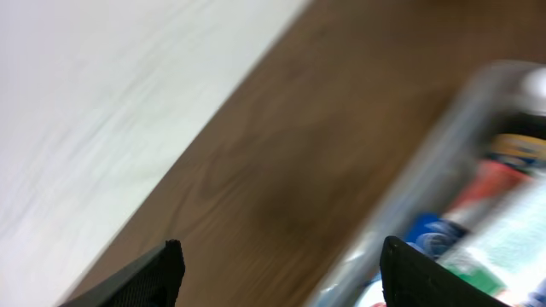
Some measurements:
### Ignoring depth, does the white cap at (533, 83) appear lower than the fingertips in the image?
no

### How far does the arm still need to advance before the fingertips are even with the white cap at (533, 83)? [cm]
14.1 cm

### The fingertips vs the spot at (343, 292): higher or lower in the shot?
higher

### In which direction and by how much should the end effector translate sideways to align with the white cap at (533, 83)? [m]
0.197 m to the right

